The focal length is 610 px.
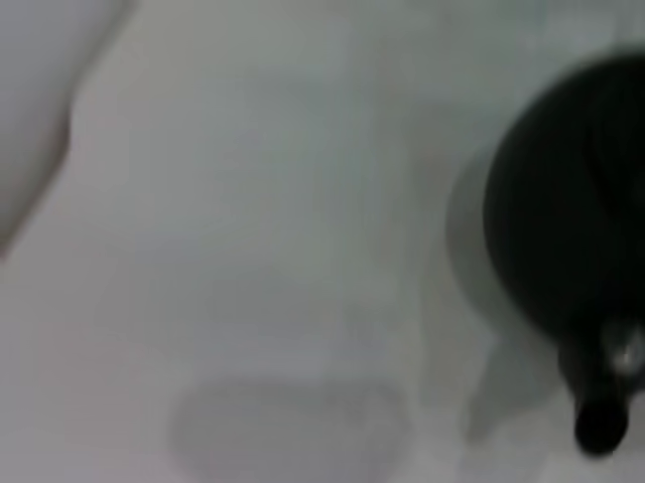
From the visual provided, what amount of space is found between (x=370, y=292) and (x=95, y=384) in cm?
13.6

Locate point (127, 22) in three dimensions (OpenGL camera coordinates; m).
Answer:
(-0.109, 0.129, -0.360)

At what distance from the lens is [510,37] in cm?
32.2

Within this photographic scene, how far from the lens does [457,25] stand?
328 mm

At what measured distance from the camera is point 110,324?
0.984ft

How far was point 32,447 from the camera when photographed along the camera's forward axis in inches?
11.05

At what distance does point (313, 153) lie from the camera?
0.32 metres

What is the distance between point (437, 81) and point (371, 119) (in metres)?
0.04

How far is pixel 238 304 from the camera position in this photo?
29.5cm

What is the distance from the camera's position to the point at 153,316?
299mm

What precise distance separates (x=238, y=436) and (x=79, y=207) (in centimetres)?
14.7

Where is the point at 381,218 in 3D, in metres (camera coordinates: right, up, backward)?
(0.032, 0.012, -0.299)

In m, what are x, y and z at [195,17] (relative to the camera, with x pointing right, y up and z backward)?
(-0.069, 0.130, -0.354)

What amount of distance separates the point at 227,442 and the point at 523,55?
239 mm

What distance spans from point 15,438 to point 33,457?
0.55 inches

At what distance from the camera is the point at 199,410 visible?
28.2cm

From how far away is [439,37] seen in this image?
327 millimetres

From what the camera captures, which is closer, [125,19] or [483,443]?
[483,443]

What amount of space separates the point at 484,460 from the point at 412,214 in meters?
0.11
